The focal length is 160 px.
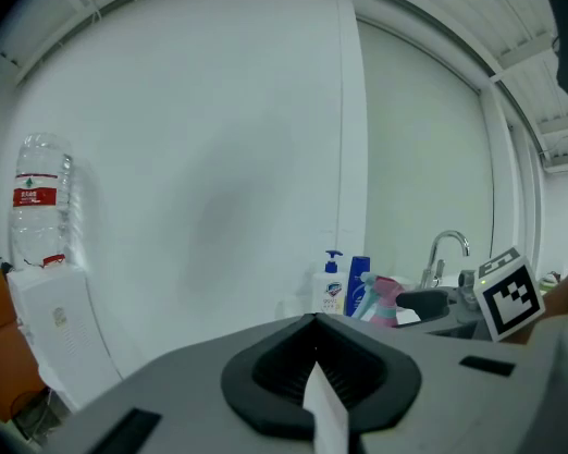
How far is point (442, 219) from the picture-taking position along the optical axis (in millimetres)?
631

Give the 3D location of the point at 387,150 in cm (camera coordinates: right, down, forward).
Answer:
(44.9, -34.4, 59.6)

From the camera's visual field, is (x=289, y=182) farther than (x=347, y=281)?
Yes

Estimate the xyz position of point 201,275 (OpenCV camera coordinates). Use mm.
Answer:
(-234, 136, 442)

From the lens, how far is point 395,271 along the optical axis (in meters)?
0.61

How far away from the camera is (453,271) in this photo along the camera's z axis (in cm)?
65.0

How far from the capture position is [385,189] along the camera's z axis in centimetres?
60.0

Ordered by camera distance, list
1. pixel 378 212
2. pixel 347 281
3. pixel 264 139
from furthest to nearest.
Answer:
1. pixel 378 212
2. pixel 264 139
3. pixel 347 281

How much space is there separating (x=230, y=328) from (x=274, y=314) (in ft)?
0.48

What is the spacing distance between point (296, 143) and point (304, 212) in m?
0.20

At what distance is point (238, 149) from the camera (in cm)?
43.5

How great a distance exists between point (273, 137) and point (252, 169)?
11.0 cm

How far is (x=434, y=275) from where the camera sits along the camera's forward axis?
0.43m

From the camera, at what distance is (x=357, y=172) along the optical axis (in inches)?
17.91

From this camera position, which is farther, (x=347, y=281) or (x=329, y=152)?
(x=329, y=152)

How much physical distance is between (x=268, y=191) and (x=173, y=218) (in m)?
0.28

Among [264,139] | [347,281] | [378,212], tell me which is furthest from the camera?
[378,212]

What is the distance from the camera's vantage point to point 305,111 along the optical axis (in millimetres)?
439

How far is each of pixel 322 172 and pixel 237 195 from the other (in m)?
0.25

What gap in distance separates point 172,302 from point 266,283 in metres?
0.30

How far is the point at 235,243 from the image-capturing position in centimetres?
44.4

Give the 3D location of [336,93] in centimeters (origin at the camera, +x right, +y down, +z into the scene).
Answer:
(16.1, -45.2, 44.0)

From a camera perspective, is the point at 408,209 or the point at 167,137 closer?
the point at 167,137
